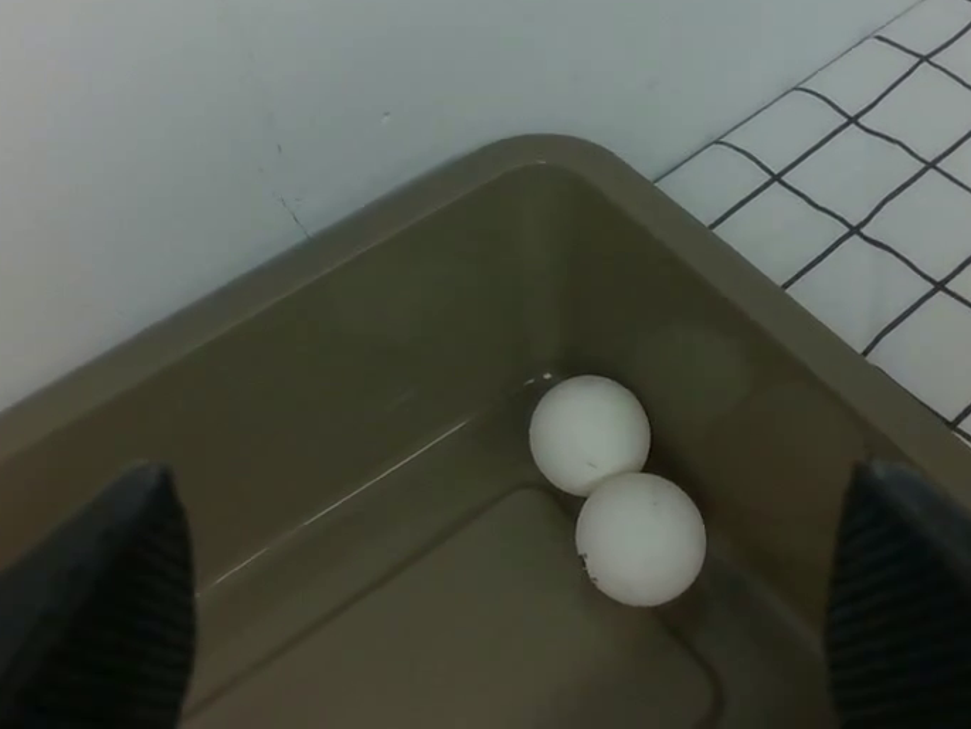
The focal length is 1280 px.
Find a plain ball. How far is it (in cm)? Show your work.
Pixel: (587, 426)
Edges: (534, 457), (641, 406)
Size in the image = √((641 − 534)² + (457 − 406)²) = 119 px
Real size ≈ 3.9 cm
Distance from the camera = focal length × real size ÷ size in the image = 1280 × 3.9 ÷ 119 = 41.9 cm
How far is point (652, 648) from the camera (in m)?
0.40
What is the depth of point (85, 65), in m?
0.33
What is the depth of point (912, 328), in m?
0.47
